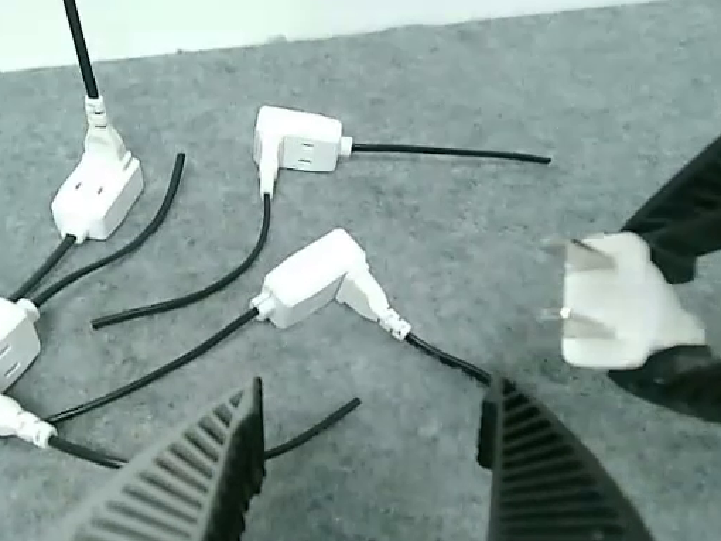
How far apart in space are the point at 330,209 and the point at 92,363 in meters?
0.13

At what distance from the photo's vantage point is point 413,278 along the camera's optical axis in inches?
11.24

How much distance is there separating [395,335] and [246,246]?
0.08 m

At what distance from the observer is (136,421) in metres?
0.23

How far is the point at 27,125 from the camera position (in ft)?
1.03

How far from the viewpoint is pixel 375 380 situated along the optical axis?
0.823 ft

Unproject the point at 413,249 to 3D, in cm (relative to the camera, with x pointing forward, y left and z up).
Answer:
(29.6, -2.4, 1.0)

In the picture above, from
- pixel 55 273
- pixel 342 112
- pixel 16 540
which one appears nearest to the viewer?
pixel 16 540

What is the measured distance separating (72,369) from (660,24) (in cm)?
44.1

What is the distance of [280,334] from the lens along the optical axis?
0.26 meters

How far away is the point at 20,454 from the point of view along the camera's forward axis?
0.21 meters

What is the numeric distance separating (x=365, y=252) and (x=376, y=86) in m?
0.13

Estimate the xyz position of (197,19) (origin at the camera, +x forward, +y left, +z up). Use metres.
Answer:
(0.424, 0.108, 0.167)

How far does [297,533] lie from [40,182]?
0.651 feet

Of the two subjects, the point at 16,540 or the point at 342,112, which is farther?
the point at 342,112

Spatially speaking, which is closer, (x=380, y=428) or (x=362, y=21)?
(x=380, y=428)

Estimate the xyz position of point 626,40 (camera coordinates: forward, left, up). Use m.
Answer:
(0.442, -0.178, 0.154)

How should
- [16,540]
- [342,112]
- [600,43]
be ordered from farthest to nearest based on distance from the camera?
[600,43]
[342,112]
[16,540]

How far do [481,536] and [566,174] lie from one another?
201 millimetres

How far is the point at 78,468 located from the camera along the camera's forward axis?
21.2cm

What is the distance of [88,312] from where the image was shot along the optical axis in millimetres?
251

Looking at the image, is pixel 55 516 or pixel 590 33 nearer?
pixel 55 516

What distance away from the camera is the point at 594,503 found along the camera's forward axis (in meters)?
0.09
